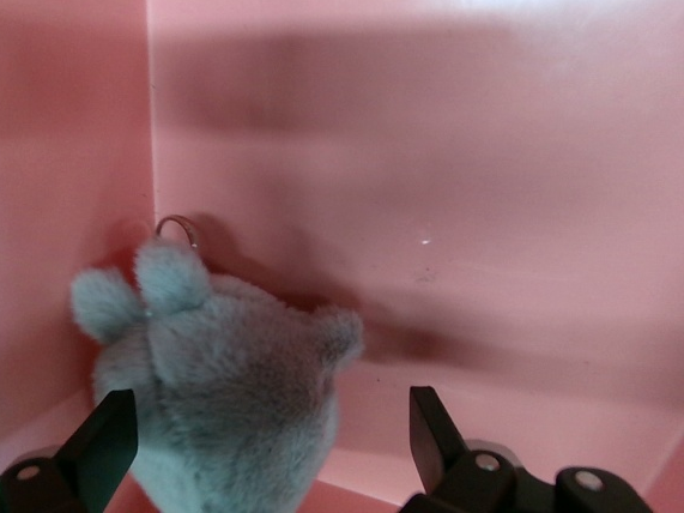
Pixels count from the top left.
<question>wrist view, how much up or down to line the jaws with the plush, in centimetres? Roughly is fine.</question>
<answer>Up 2 cm.</answer>
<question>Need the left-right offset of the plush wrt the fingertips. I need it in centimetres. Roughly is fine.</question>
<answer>Left 1 cm.</answer>
